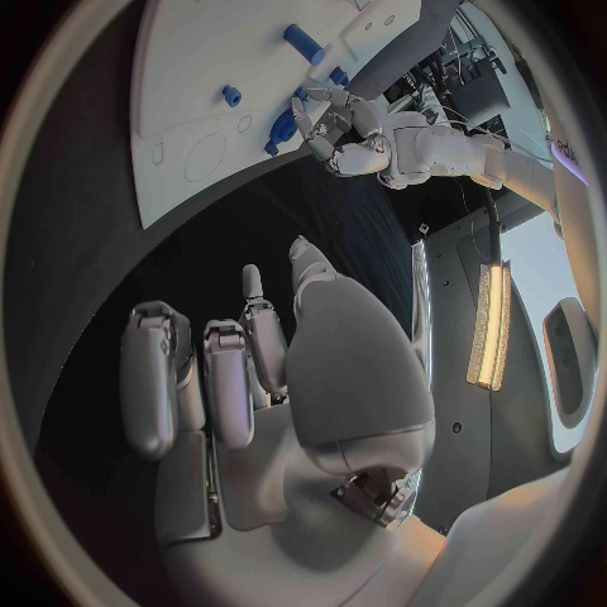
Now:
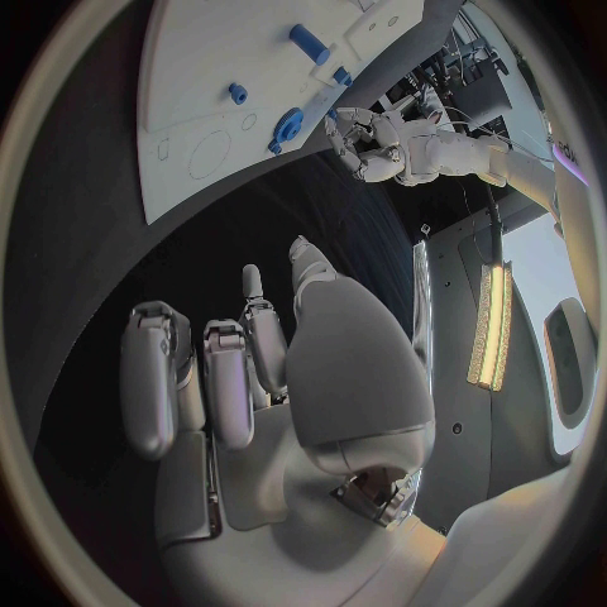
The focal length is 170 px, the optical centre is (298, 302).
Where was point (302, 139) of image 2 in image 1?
[299, 140]
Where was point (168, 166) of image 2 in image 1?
[163, 170]
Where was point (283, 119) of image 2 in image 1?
[279, 120]
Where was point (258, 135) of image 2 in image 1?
[254, 137]
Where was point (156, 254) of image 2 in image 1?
[153, 258]
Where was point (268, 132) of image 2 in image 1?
[264, 133]
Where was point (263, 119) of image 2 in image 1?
[259, 121]
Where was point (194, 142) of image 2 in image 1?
[189, 145]
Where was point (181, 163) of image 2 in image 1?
[176, 167]
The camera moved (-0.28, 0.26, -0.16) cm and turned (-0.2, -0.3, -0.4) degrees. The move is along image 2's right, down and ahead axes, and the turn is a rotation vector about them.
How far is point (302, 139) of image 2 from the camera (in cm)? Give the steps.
Same point in image 1: (299, 140)
Lens distortion: small
Corrected for the turn = (299, 140) rotated by (0.2, 0.3, 0.4) degrees = (301, 139)
Shift in x = 301 - 302 = -1 px, too small to triangulate
Estimated depth ≈ 35.1 cm
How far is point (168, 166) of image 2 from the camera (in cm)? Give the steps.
Same point in image 1: (163, 170)
Lens distortion: too large to triangulate
Estimated depth ≈ 12.2 cm
